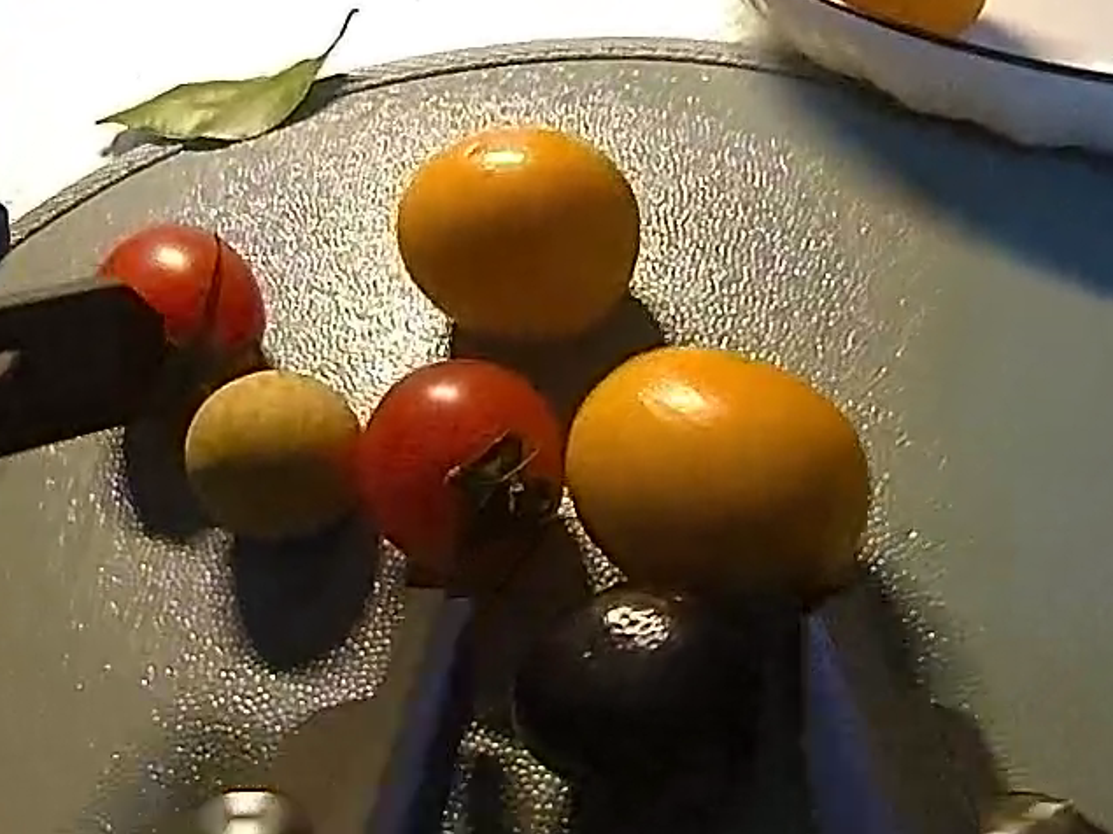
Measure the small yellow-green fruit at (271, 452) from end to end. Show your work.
Actual size ≈ 2.3 cm
Edge pixels: (271, 370), (271, 538)
Size in pixels = 538 - 370 = 168 px
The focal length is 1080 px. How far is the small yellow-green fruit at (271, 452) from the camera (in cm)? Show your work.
Depth = focal length * actual size / size in pixels = 1080 * 2.3 / 168 = 14.8 cm
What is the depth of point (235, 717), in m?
0.132
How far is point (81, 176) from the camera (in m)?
0.213
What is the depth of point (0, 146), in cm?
23.0
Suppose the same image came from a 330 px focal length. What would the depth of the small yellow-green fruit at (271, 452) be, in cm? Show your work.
Depth = focal length * actual size / size in pixels = 330 * 2.3 / 168 = 4.5 cm
